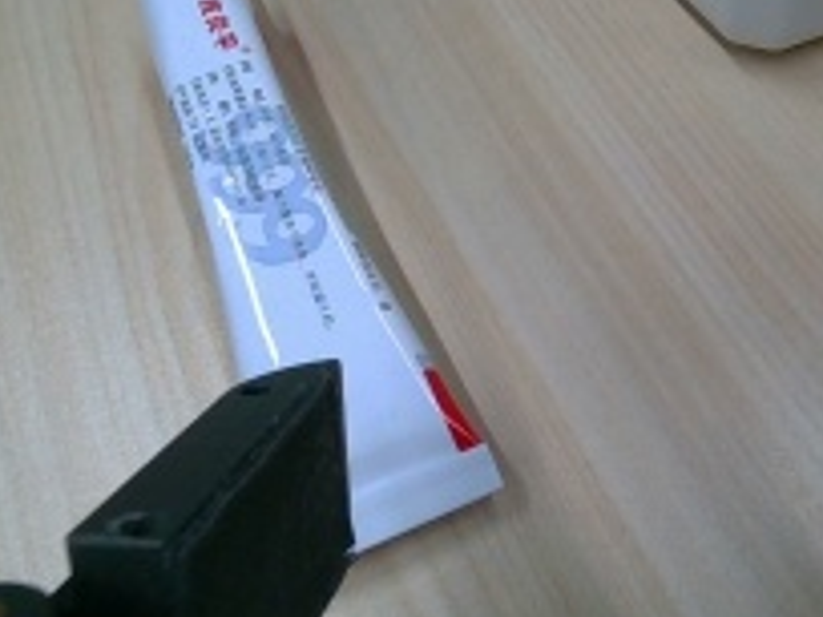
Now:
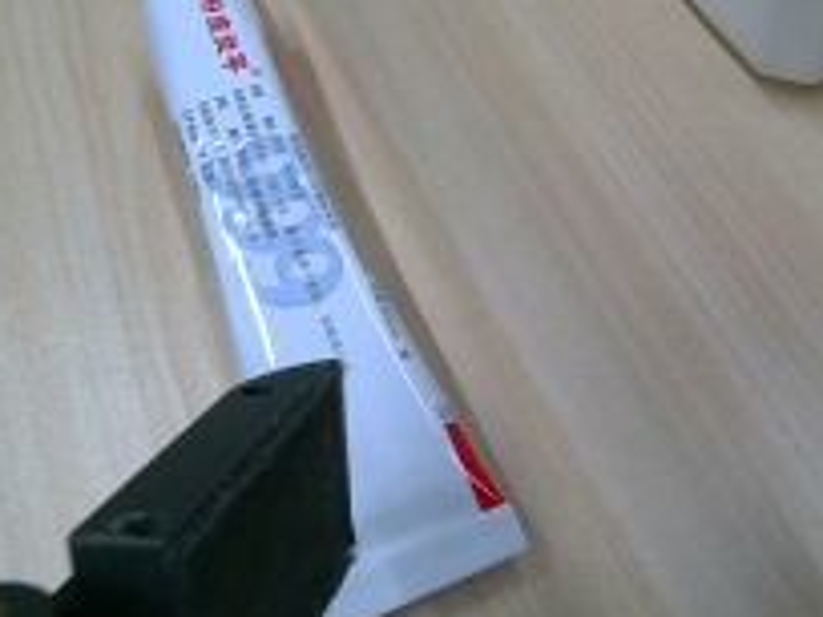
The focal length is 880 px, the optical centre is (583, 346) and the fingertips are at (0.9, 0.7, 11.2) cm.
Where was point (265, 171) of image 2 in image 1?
[253, 138]
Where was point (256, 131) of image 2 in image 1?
[245, 102]
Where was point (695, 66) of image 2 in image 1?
[669, 38]
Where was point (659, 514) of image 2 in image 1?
[642, 470]
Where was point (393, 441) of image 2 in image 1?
[374, 385]
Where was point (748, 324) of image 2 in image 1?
[720, 278]
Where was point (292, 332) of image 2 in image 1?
[278, 287]
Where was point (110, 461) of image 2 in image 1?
[109, 418]
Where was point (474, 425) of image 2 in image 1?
[451, 371]
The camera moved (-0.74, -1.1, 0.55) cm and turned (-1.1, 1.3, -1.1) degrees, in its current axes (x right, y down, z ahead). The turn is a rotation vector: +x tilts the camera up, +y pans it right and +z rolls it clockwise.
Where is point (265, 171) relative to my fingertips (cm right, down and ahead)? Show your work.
Match in image 1: (253, 138)
Lens distortion: small
With the camera's turn undone = (253, 138) rotated by (1.1, -1.3, 1.1) degrees = (233, 112)
Disparity in y = 112 - 171 = -59 px
Pixels from centre = 112 - 346 = -234 px
Depth = (focal length * move down - pixels from centre * move ahead) / disparity = (880 * (-1.1) - (-234) * 0.55) / (-59) = (-968 - (-128.7)) / (-59) = -839.3 / (-59) = 14.2 cm
Right of the camera = (x - centre x) * depth / focal length = (265 - 583) * 14.2 / 880 = -5.1 cm
Down from the camera = (y - centre y) * depth / focal length = (171 - 346) * 14.2 / 880 = -2.8 cm
From the fingertips = (right, down, depth) - fingertips = (-5.1, -2.8, 14.2) - (0.9, 0.7, 11.2) = (-6.0, -3.5, 3.0) cm
Between the fingers? no
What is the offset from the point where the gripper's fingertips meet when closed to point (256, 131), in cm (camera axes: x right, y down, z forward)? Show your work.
Match in image 1: (245, 102)
Lens distortion: small
With the camera's turn undone = (245, 102) rotated by (1.1, -1.3, 1.1) degrees = (225, 75)
Disparity in y = 75 - 131 = -56 px
Pixels from centre = 75 - 346 = -271 px
Depth = (focal length * move down - pixels from centre * move ahead) / disparity = (880 * (-1.1) - (-271) * 0.55) / (-56) = (-968 - (-149.05)) / (-56) = -818.95 / (-56) = 14.6 cm
Right of the camera = (x - centre x) * depth / focal length = (256 - 583) * 14.6 / 880 = -5.4 cm
Down from the camera = (y - centre y) * depth / focal length = (131 - 346) * 14.6 / 880 = -3.6 cm
From the fingertips = (right, down, depth) - fingertips = (-5.4, -3.6, 14.6) - (0.9, 0.7, 11.2) = (-6.3, -4.3, 3.4) cm
Between the fingers? no
